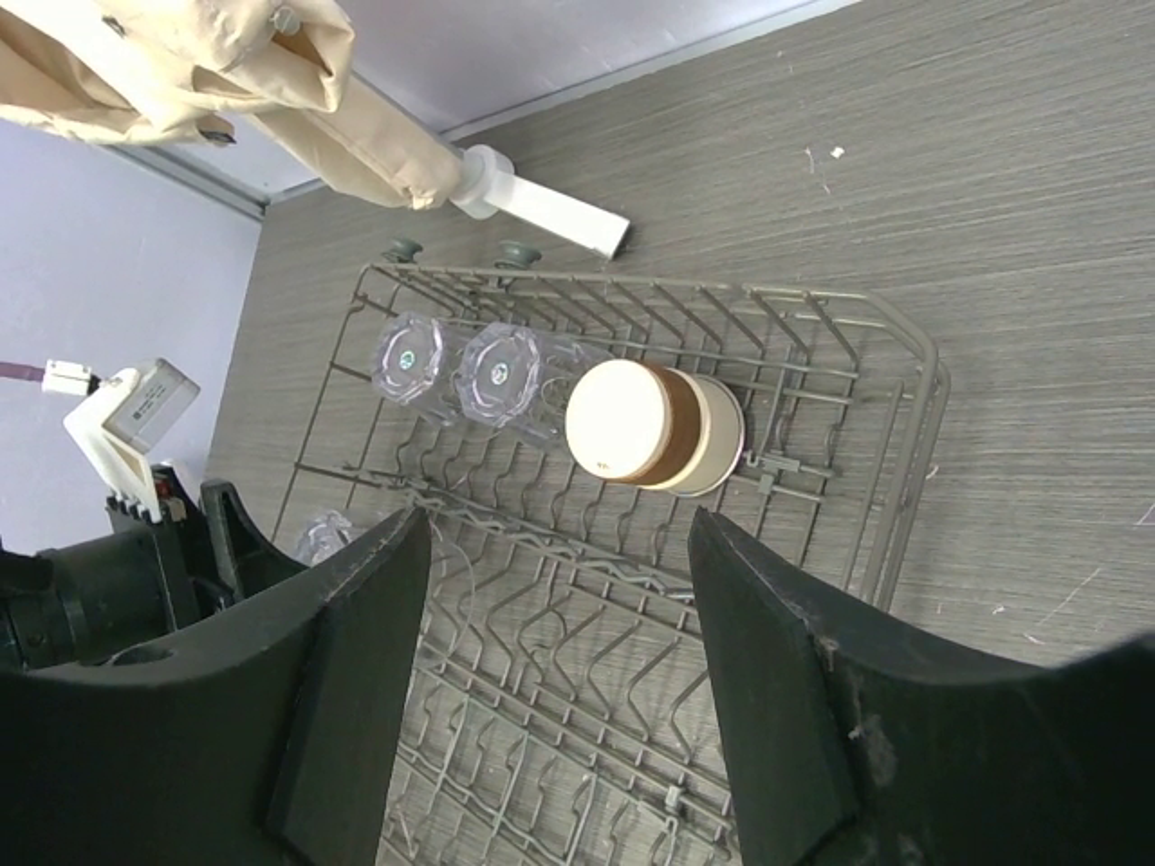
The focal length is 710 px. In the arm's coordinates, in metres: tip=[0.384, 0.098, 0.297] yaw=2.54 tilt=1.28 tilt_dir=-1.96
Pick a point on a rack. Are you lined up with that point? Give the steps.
Rack: pixel (912, 433)
Where the gripper would land if lowered straight down: (876, 623)
Gap right in the image ≈ 0.039 m
Gap up in the image ≈ 0.081 m
Image right, in the arm's axes = (cos(yaw), sin(yaw)) = (cos(2.54), sin(2.54)) = (-0.824, 0.566)
Image up, in the arm's axes = (-sin(yaw), cos(yaw)) = (-0.566, -0.824)
Move = gap right × image right + gap up × image up = 0.039 × (-0.824, 0.566) + 0.081 × (-0.566, -0.824) = (-0.078, -0.045) m
New position = tip + move = (0.384, 0.098) + (-0.078, -0.045) = (0.306, 0.053) m
Distance to move = √((-0.078)² + (-0.045)²) = 0.090 m
Lined up (within 0.02 m)? 0.090 ≥ 0.02, so no
